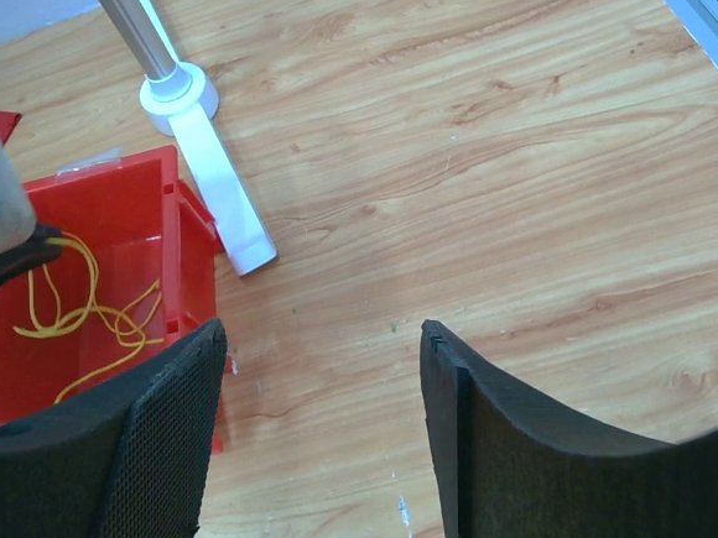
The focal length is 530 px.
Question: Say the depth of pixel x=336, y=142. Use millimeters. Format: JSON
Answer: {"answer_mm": 403}

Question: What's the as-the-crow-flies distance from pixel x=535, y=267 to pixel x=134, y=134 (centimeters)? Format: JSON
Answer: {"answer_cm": 34.0}

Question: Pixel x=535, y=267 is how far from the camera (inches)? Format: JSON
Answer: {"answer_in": 13.1}

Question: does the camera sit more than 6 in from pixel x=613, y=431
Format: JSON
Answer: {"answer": false}

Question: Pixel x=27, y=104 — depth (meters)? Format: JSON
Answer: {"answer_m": 0.488}

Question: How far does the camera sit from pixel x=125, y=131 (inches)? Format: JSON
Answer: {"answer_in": 17.7}

